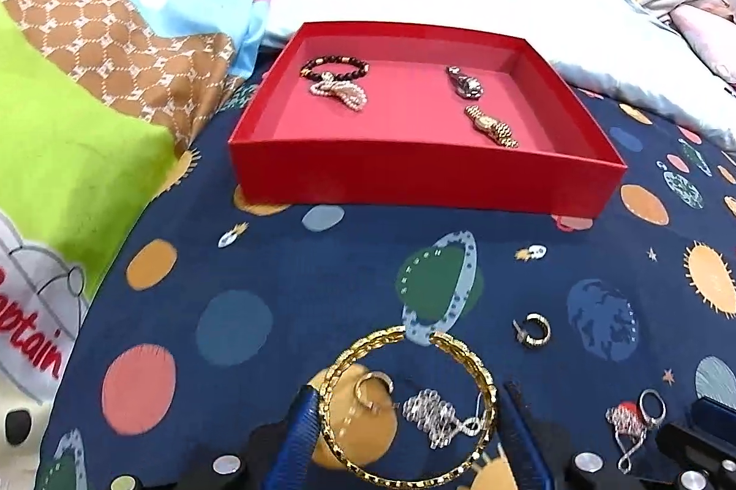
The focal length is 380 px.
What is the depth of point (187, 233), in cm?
20.8
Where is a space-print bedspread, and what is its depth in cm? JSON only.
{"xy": [295, 274], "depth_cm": 19.7}
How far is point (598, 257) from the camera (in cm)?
22.4
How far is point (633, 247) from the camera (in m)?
0.235
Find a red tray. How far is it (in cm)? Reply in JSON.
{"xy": [424, 170], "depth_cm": 20.6}
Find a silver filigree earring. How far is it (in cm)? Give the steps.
Pixel: (442, 421)
Edge pixels: (418, 392), (456, 436)
Size in the image = sqrt((456 - 418)**2 + (436 - 392)**2) = 58 px
Actual size ~ 2.7 cm
Distance from the camera = focal length * actual size / size in the image = 380 * 2.7 / 58 = 17.7 cm
